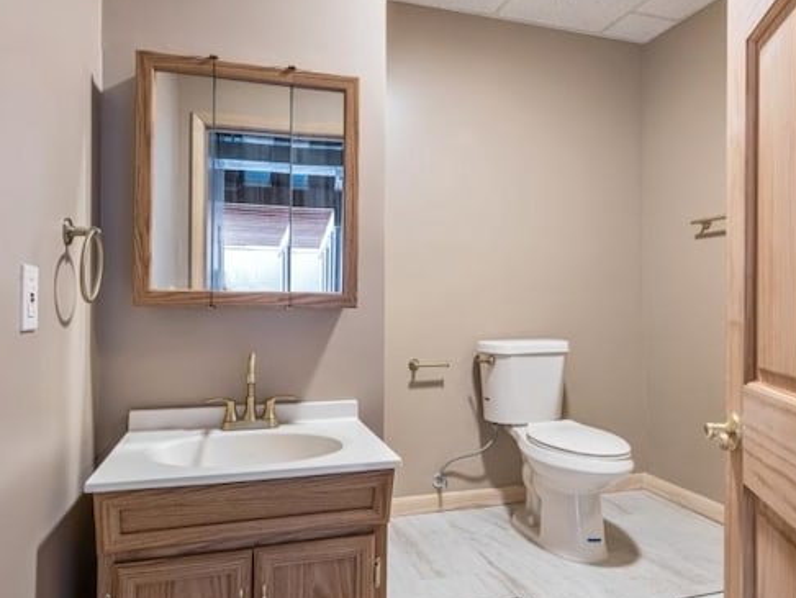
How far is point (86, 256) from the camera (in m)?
1.300
